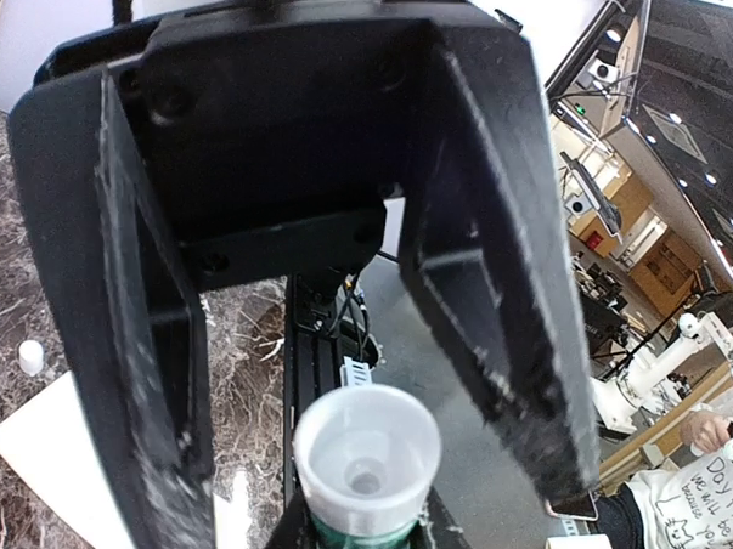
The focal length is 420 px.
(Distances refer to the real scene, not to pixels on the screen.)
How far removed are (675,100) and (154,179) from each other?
5.65 metres

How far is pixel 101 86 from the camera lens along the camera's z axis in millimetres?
51

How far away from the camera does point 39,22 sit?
1.596 feet

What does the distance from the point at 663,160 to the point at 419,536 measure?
6821 millimetres

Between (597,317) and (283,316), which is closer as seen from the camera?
(283,316)

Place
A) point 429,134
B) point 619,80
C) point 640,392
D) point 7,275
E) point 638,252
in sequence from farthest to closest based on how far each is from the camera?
point 638,252 > point 640,392 > point 619,80 > point 7,275 > point 429,134

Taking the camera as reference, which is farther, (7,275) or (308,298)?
(308,298)

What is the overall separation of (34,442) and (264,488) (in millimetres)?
214

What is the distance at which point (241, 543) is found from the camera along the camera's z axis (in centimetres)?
29.5

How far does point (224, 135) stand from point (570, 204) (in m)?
0.88

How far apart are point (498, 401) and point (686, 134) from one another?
5987 millimetres

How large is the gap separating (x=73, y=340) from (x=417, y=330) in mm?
698

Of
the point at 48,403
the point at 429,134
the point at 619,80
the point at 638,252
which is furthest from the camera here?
the point at 638,252

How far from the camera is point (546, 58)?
25.72 inches

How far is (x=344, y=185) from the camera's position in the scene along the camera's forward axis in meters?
0.10

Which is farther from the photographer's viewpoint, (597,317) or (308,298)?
(597,317)

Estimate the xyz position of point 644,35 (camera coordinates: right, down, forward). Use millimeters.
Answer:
(461, -394, 505)

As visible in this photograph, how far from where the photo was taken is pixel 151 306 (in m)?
0.08

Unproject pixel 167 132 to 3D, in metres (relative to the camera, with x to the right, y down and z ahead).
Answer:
(-0.037, -0.027, 0.070)

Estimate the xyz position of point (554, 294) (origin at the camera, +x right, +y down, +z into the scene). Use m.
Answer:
(0.026, 0.003, 0.053)

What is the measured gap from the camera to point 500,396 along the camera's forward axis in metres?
0.07

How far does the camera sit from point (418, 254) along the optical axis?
96 mm

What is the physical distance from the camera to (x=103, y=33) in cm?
6.6
